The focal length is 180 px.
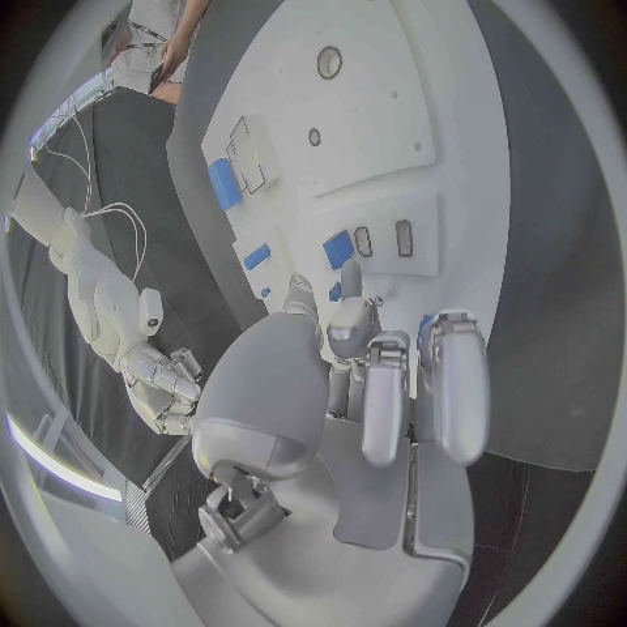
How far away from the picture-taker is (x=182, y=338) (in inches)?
34.67

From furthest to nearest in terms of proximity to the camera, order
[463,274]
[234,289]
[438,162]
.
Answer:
[234,289], [463,274], [438,162]

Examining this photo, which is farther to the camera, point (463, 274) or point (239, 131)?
point (239, 131)

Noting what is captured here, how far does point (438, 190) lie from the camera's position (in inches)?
3.64

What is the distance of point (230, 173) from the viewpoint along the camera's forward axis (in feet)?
0.683

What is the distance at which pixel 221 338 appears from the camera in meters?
1.083

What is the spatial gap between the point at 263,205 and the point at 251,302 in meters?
0.257

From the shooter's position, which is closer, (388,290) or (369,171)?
(369,171)

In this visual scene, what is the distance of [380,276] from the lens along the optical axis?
0.160 m

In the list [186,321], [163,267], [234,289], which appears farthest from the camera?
[186,321]

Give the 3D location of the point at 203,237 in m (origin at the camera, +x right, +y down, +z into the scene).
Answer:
(-0.349, -0.195, 0.463)

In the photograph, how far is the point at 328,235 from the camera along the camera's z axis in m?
0.171

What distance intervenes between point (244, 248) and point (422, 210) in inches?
10.69

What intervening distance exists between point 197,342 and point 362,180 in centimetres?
116.6

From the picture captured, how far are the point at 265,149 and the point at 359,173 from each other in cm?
11.2

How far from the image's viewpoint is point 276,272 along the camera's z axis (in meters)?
0.257

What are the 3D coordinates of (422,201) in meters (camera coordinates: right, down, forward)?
(0.073, -0.063, 0.100)

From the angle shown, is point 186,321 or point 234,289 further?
point 186,321

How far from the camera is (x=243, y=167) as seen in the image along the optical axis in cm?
18.2

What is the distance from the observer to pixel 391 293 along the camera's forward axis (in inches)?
6.33

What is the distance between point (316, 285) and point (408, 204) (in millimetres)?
140

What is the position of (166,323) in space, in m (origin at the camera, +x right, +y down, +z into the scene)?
(-0.846, 0.034, 0.794)

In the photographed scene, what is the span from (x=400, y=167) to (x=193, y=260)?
1.061 meters
